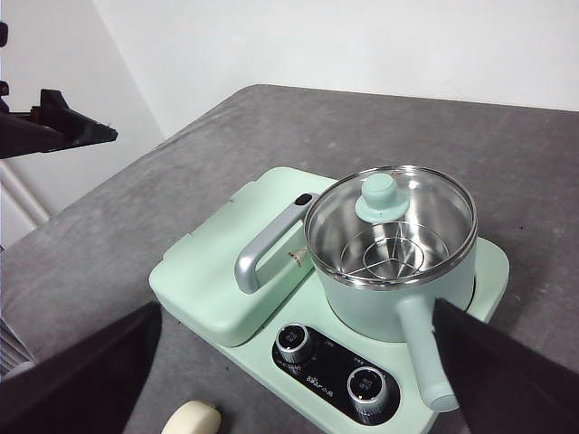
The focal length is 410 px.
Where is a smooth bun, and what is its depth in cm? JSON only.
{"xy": [194, 419], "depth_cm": 39.9}
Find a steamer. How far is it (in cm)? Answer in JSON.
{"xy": [393, 245], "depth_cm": 39.8}
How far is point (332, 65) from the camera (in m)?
0.912
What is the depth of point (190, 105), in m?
1.411
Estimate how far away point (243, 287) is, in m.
0.425
